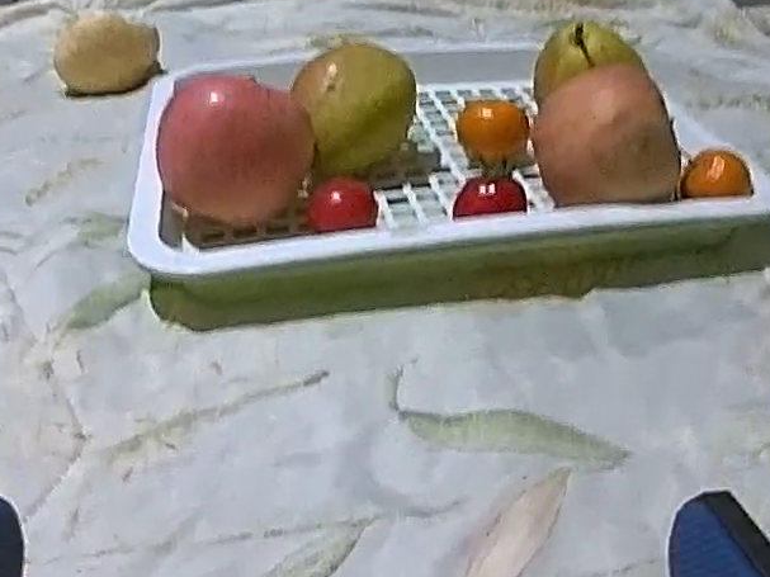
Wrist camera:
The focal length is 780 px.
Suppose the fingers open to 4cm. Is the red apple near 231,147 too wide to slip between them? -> yes
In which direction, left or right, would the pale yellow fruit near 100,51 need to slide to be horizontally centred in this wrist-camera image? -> right
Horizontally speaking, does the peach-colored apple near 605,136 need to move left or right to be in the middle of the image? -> left
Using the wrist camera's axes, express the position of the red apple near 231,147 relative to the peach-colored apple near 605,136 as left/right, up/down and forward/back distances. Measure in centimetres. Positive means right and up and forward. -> [-16.4, -0.6, +0.7]
